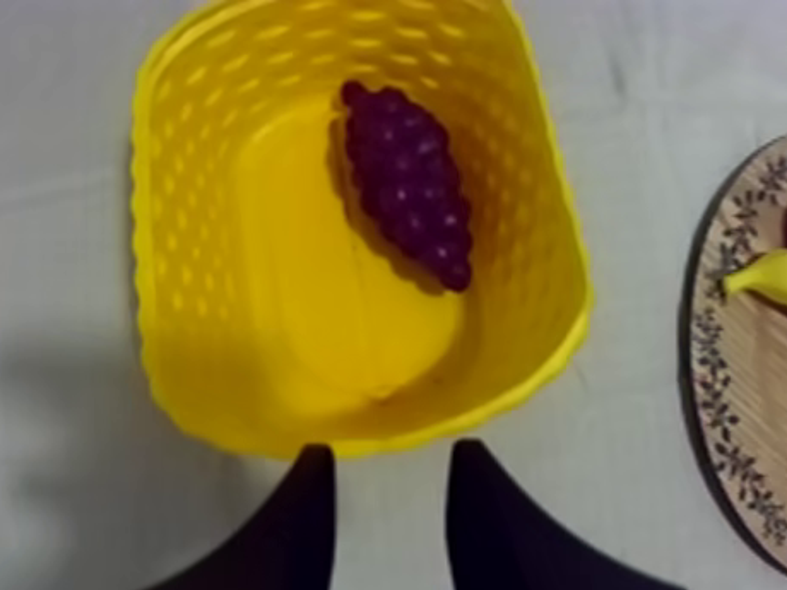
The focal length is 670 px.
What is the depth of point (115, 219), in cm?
40.3
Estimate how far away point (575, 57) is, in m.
0.404
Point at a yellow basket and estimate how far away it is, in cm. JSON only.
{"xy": [180, 257], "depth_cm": 32.3}
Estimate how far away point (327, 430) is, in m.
0.320
